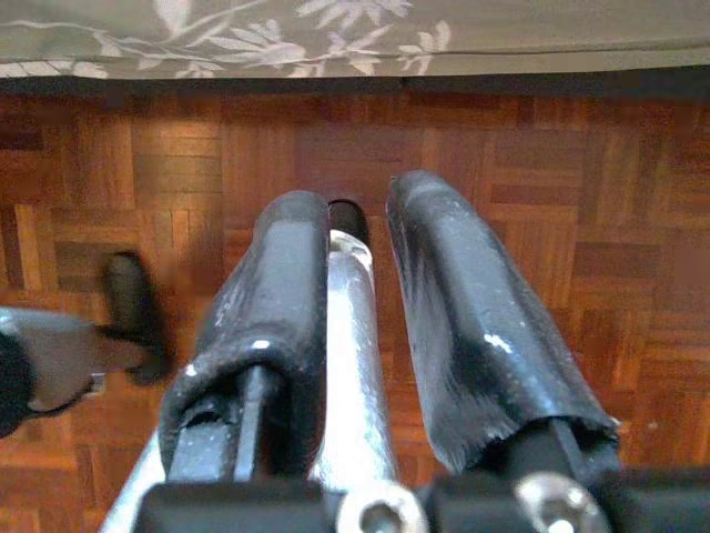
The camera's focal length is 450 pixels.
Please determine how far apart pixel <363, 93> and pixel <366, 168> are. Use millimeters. About 105 mm apart.
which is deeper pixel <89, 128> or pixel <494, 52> It would be pixel <89, 128>.
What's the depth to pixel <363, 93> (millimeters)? Roughly 634 mm from the viewpoint.
